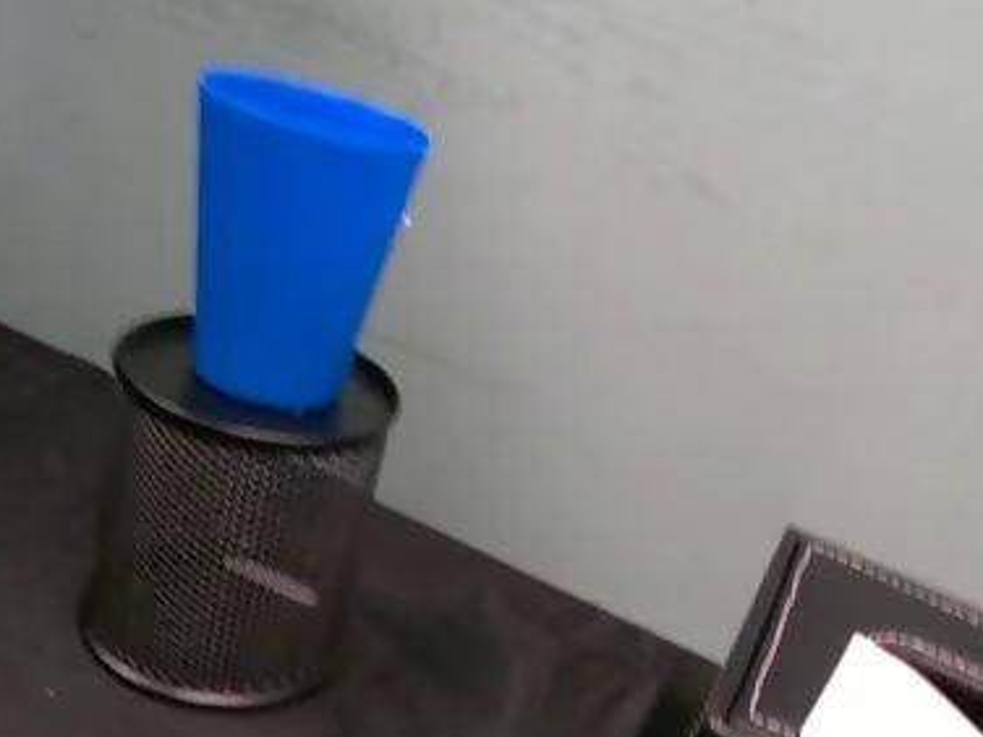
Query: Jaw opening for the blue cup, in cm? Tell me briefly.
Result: The width across the blue cup works out to 4.9 cm.
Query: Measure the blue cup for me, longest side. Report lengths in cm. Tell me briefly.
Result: The object referred to as the blue cup is roughly 9.2 cm long.
